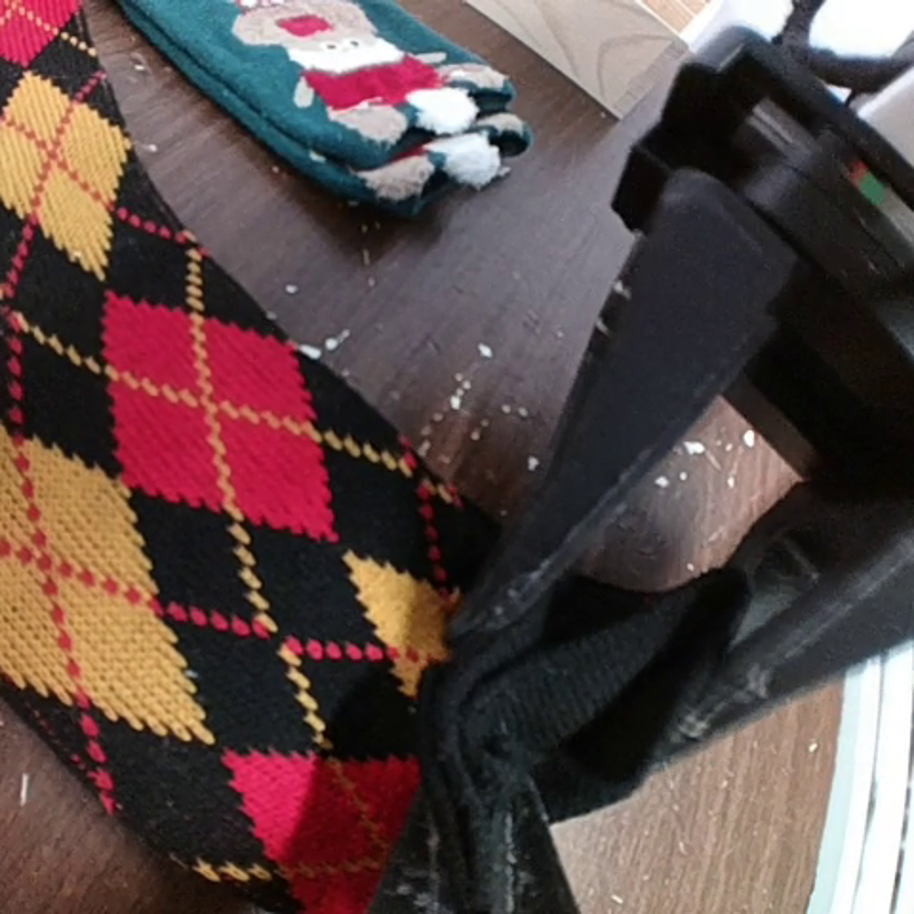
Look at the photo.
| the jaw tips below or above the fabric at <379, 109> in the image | below |
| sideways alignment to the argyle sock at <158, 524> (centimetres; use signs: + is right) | -5 |
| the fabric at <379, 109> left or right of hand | left |
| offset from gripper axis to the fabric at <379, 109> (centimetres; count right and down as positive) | (-3, -11) |
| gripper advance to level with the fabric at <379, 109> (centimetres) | 11 |
